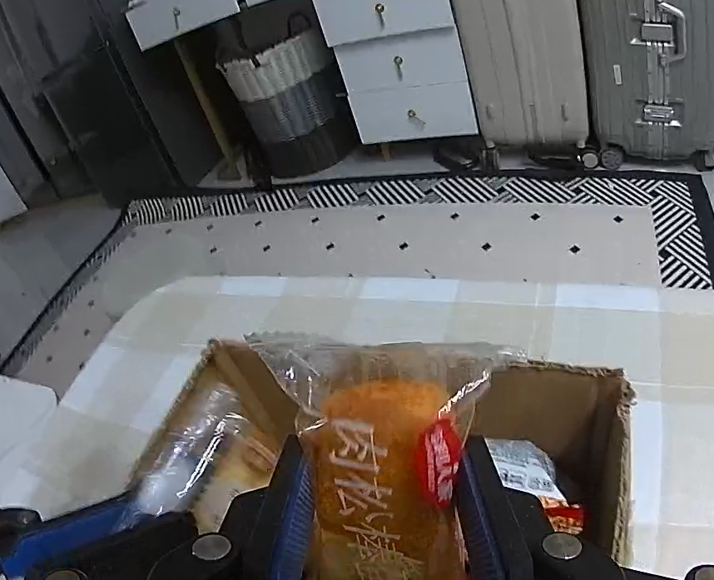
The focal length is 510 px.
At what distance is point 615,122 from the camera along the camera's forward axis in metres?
1.447

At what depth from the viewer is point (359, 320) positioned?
417mm

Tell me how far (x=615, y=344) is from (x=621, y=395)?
0.158 metres

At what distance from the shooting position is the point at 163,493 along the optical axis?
22.8cm

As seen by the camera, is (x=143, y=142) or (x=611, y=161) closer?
(x=611, y=161)

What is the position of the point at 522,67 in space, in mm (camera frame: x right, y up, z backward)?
(503, 701, -1430)

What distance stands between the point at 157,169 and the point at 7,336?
0.988 metres

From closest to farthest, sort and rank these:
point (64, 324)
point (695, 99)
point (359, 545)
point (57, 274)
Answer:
point (359, 545) → point (695, 99) → point (64, 324) → point (57, 274)

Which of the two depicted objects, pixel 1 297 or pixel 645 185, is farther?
pixel 1 297

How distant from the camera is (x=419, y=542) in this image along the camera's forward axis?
0.104 meters

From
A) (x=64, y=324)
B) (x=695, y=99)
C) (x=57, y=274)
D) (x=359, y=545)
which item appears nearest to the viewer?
(x=359, y=545)

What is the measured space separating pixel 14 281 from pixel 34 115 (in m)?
0.890

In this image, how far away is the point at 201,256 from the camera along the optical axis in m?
1.750

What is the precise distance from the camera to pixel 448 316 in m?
0.390

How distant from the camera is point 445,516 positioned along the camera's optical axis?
0.103 metres

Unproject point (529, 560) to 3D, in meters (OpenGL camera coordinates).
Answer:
(0.027, -0.043, -0.070)

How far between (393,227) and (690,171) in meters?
1.005

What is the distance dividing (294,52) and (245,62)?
0.171 m

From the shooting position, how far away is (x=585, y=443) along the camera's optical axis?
20.4 cm

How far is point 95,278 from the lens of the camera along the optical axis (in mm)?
1905

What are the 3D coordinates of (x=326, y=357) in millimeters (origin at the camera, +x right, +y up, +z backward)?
(-8, -17, -128)

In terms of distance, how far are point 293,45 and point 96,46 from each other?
86.3 cm

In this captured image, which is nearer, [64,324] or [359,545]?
[359,545]
